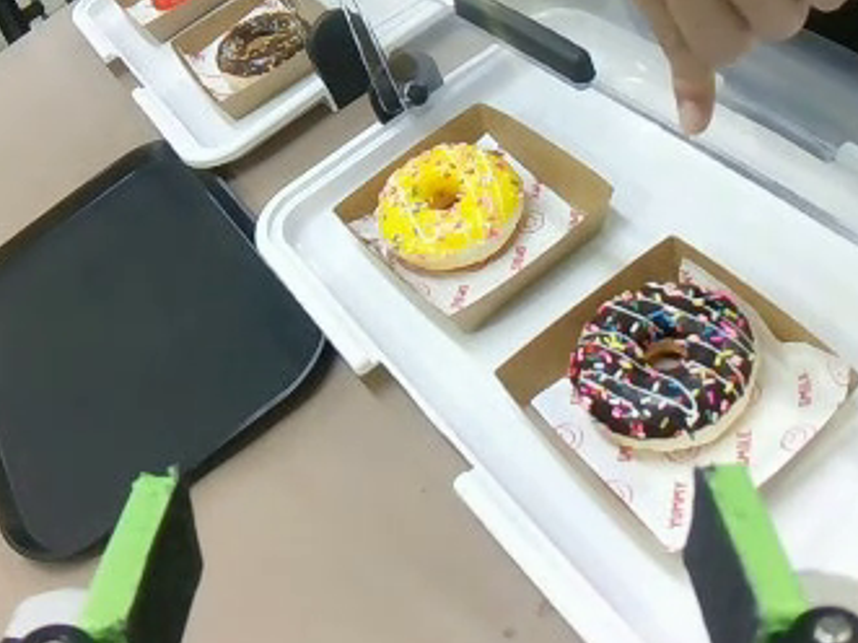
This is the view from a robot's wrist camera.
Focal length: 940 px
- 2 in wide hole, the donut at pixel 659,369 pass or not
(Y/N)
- N.
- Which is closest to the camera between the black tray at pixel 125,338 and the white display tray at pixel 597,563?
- The white display tray.
